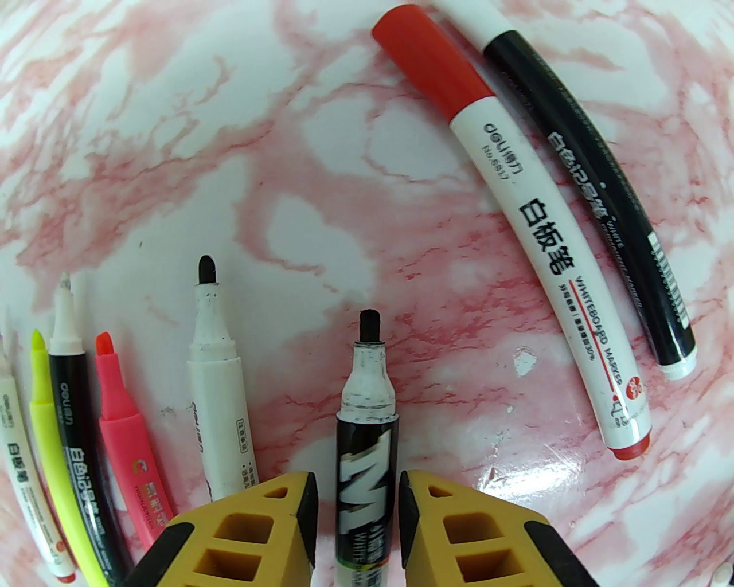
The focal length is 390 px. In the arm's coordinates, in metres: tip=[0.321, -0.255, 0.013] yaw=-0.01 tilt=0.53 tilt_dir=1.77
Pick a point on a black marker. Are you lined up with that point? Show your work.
Black marker: pixel (365, 418)
Going straight down, the gripper lands at: (335, 473)
Gap right in the picture ≈ 0.008 m
Gap up in the picture ≈ 0.017 m
Picture right, in the arm's axes = (cos(yaw), sin(yaw)) = (cos(-0.01), sin(-0.01)) = (1.000, -0.010)
Picture up, in the arm's axes = (-sin(yaw), cos(yaw)) = (0.010, 1.000)
Move = gap right · picture right + gap up · picture up = 0.008 · (1.000, -0.010) + 0.017 · (0.010, 1.000) = (0.008, 0.017) m
Target = tip + move = (0.321, -0.255) + (0.008, 0.017) = (0.329, -0.238) m
Length of the move = √(0.008² + 0.017²) = 0.019 m
Lined up (within 0.02 m)? 0.019 < 0.02, so yes
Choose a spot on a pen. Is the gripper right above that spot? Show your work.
Pen: pixel (121, 422)
Going straight down, the gripper lands at: (335, 473)
Gap right in the picture ≈ -0.064 m
Gap up in the picture ≈ 0.007 m
Picture right, in the arm's axes = (cos(yaw), sin(yaw)) = (cos(-0.01), sin(-0.01)) = (1.000, -0.010)
Picture up, in the arm's axes = (-sin(yaw), cos(yaw)) = (0.010, 1.000)
Move = gap right · picture right + gap up · picture up = -0.064 · (1.000, -0.010) + 0.007 · (0.010, 1.000) = (-0.064, 0.008) m
Target = tip + move = (0.321, -0.255) + (-0.064, 0.008) = (0.257, -0.247) m
Length of the move = √((-0.064)² + 0.008²) = 0.064 m
Lined up (within 0.02 m)? 0.064 ≥ 0.02, so no
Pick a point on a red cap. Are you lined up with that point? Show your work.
Red cap: pixel (414, 41)
Going straight down, the gripper lands at: (335, 473)
Gap right in the picture ≈ 0.021 m
Gap up in the picture ≈ 0.113 m
Picture right, in the arm's axes = (cos(yaw), sin(yaw)) = (cos(-0.01), sin(-0.01)) = (1.000, -0.010)
Picture up, in the arm's axes = (-sin(yaw), cos(yaw)) = (0.010, 1.000)
Move = gap right · picture right + gap up · picture up = 0.021 · (1.000, -0.010) + 0.113 · (0.010, 1.000) = (0.022, 0.113) m
Target = tip + move = (0.321, -0.255) + (0.022, 0.113) = (0.343, -0.142) m
Length of the move = √(0.022² + 0.113²) = 0.115 m
Lined up (within 0.02 m)? 0.115 ≥ 0.02, so no
